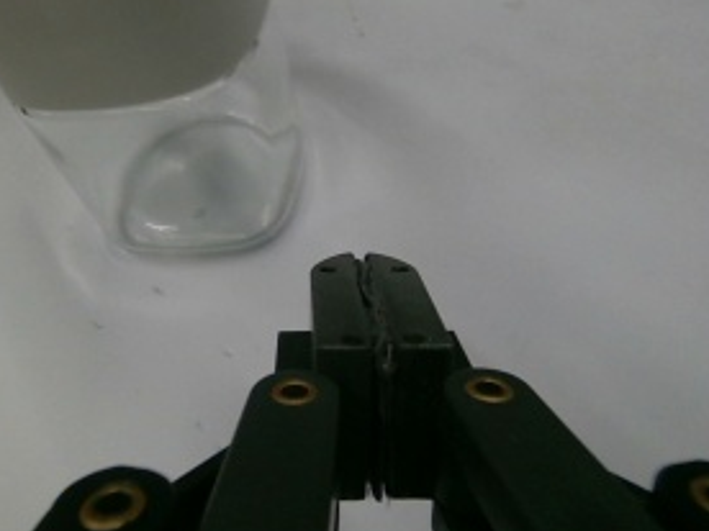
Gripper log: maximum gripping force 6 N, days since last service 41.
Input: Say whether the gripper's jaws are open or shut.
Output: The jaws are shut.
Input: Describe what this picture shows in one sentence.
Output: A black robotic gripper points towards a clear container with an opaque grey-white upper part, on a plain whitish surface.
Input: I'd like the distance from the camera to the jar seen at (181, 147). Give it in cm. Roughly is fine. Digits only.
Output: 23
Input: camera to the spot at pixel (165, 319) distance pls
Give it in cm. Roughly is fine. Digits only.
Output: 18
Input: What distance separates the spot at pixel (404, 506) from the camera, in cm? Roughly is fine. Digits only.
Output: 14
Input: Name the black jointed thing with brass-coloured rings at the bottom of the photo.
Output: A robot gripper
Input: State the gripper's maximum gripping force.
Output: The gripper's maximum gripping force is 6 N.
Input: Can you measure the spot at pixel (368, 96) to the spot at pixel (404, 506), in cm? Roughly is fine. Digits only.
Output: 16
